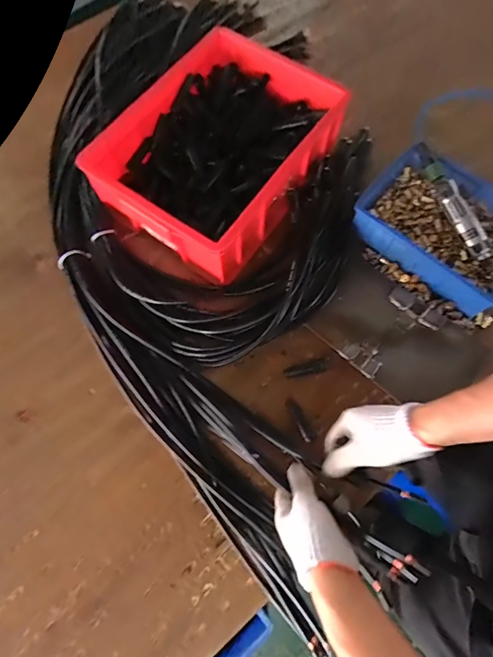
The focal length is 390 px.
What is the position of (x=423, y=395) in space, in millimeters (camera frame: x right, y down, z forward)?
(300, 114, 661)

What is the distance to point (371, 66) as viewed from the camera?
1.126 meters

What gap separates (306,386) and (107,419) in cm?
33.7

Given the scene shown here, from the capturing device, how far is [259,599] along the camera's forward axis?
1.832ft

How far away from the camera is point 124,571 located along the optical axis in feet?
1.868

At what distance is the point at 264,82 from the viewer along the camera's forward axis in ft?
2.508

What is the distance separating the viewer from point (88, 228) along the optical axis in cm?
71.7

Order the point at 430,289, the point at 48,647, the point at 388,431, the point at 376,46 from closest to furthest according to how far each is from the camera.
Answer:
the point at 388,431, the point at 48,647, the point at 430,289, the point at 376,46

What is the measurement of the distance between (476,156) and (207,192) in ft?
2.047

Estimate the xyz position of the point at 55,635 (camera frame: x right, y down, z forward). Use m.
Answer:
(-0.266, 0.427, 0.542)

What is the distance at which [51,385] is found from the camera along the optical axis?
0.669 metres

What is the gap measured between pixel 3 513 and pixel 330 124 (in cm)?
84.1

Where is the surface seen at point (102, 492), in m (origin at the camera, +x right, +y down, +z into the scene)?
(-0.225, 0.256, 0.606)

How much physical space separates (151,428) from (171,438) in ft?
0.119

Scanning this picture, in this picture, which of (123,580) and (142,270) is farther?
(142,270)

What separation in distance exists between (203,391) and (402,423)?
0.313 m

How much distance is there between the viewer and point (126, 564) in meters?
0.572

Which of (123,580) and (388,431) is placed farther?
(123,580)

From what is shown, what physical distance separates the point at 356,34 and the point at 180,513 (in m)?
1.242

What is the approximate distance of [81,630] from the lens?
0.545 m

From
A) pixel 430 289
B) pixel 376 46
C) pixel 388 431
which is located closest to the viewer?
pixel 388 431

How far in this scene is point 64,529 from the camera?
23.07 inches
